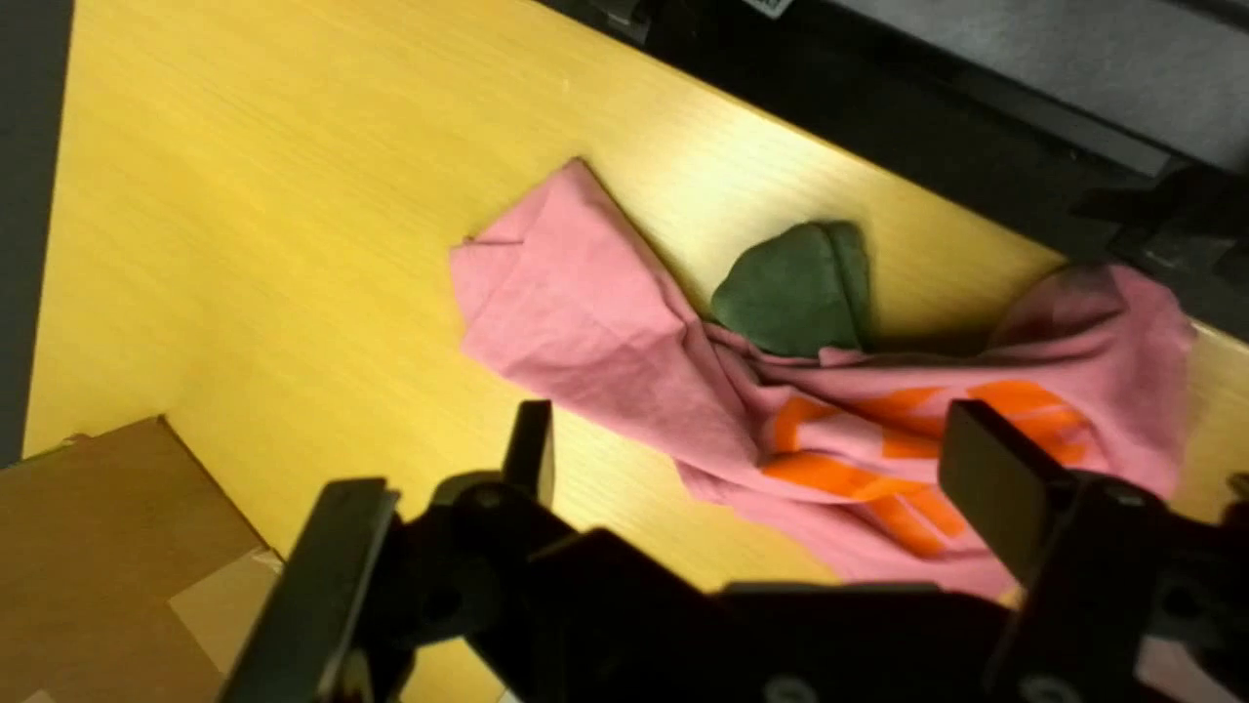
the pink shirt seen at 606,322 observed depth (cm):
40.3
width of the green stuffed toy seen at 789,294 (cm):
7.7
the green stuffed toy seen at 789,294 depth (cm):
36.1
